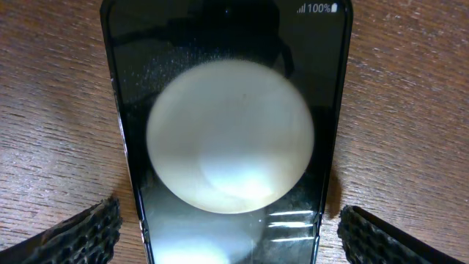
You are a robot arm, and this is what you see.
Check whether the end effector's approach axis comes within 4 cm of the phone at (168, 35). no
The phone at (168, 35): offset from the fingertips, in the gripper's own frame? left by 2.0 cm; up by 6.7 cm; forward by 0.9 cm
